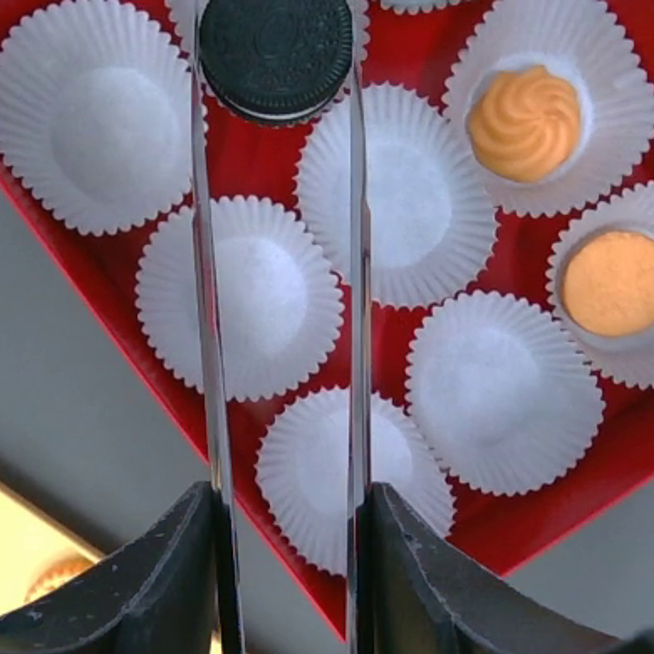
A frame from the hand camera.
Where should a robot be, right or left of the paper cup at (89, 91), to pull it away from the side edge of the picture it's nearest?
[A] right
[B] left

[A] right

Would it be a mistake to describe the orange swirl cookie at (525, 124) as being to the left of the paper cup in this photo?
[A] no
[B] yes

[B] yes

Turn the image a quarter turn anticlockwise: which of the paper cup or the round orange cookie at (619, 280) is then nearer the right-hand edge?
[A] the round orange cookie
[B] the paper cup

[A] the round orange cookie

